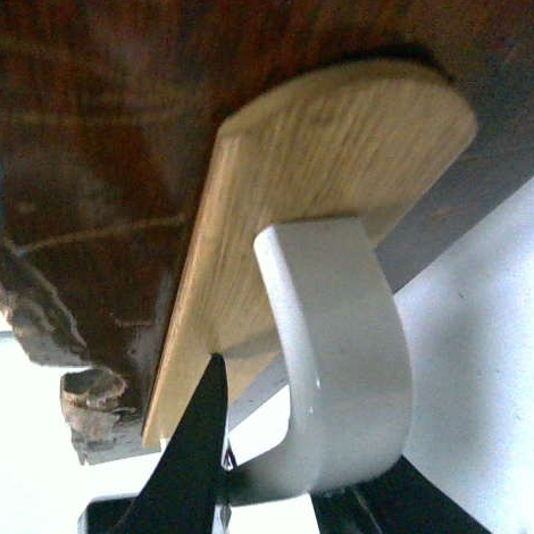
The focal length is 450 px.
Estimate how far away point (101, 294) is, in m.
0.075
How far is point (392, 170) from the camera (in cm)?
5.4
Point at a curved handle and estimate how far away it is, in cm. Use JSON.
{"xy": [341, 351], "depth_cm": 5.4}
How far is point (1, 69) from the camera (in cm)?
3.9
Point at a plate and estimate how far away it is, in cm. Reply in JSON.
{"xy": [318, 159], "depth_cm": 5.0}
